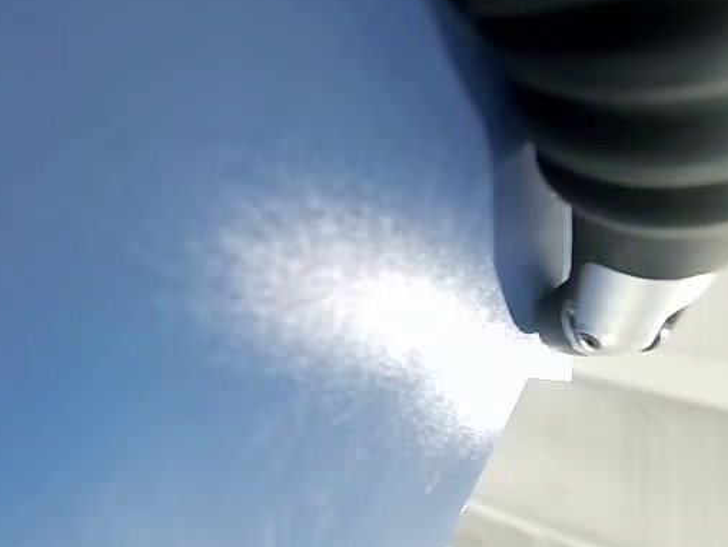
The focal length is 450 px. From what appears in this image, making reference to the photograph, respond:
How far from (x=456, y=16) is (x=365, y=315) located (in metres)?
0.04

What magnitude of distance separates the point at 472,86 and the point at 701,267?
53 mm

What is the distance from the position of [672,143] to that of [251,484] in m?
0.07

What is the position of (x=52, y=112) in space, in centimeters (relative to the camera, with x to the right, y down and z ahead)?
(-2.5, -1.3, 3.8)

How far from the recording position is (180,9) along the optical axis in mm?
42

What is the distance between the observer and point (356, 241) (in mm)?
63

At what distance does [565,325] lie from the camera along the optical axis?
0.11 metres

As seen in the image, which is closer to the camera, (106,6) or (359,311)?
(106,6)

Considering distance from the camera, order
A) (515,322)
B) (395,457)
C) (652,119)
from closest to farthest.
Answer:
(652,119), (395,457), (515,322)

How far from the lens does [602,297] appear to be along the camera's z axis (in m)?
0.10

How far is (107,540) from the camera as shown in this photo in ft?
0.16

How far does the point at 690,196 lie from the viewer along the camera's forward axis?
2.70 inches

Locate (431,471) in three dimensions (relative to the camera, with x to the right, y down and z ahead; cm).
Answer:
(1.5, 4.3, 9.5)

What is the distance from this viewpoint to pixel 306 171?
5.5 cm

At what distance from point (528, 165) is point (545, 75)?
26 millimetres

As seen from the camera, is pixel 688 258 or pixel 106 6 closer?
pixel 106 6

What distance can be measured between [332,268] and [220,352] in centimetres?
1.8

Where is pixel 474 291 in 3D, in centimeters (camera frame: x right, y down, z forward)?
(2.2, 0.4, 8.9)

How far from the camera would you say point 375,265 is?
0.220 feet

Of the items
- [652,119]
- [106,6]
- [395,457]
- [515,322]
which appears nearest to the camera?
[106,6]

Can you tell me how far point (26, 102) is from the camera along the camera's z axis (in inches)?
1.43

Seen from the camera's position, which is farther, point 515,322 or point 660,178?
point 515,322
